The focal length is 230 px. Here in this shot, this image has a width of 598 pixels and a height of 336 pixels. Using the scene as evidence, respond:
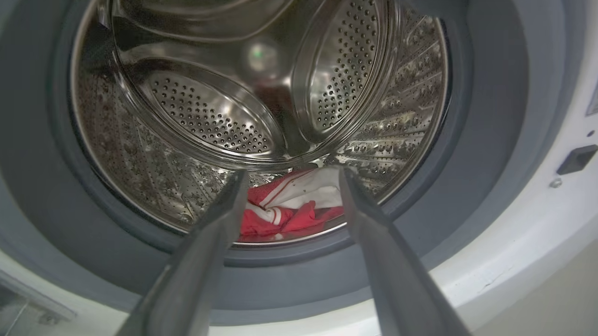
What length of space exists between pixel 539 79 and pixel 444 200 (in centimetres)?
13.0

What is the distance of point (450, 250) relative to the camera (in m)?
0.205

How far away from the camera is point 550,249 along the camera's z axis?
0.657ft

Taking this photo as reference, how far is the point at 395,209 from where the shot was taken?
26.7cm

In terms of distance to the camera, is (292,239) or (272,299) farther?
(292,239)

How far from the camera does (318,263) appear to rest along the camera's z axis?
27.4 cm

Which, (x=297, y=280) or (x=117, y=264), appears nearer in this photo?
(x=117, y=264)

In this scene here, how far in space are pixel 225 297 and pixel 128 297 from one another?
8.3 centimetres

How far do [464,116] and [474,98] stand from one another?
22 millimetres

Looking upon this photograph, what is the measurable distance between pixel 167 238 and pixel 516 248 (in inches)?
13.65

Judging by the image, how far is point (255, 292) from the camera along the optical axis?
9.35 inches

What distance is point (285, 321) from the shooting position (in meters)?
0.263

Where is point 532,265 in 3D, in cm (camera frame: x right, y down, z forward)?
(23.3, 10.3, 21.4)

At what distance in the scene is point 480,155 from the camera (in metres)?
0.178

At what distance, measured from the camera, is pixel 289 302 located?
239mm

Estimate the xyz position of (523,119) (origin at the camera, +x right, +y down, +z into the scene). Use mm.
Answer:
(136, -26, 132)

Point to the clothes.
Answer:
[289,206]

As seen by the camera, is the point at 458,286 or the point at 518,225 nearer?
the point at 518,225
